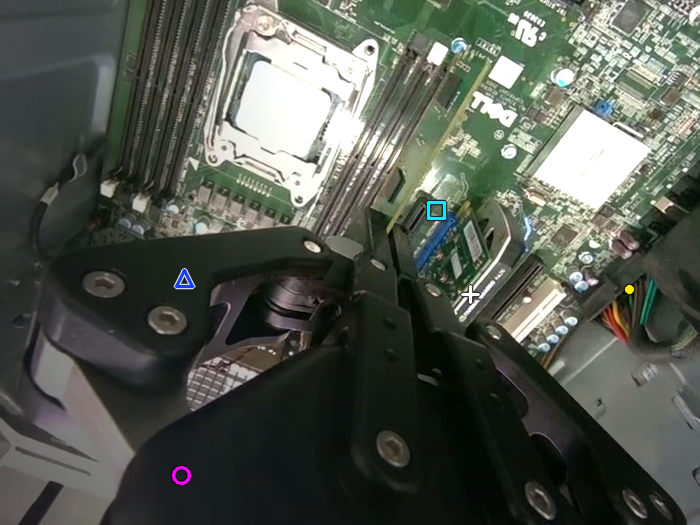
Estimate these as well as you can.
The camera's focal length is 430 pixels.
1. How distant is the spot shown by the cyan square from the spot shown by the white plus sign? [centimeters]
approx. 7.2 centimeters
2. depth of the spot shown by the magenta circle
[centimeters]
approx. 5.4 centimeters
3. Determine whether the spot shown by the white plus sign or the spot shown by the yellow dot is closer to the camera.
the spot shown by the white plus sign
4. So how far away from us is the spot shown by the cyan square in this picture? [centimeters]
approx. 26.2 centimeters
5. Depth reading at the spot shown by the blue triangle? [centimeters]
approx. 8.1 centimeters
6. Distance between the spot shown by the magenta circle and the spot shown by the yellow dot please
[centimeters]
approx. 27.5 centimeters
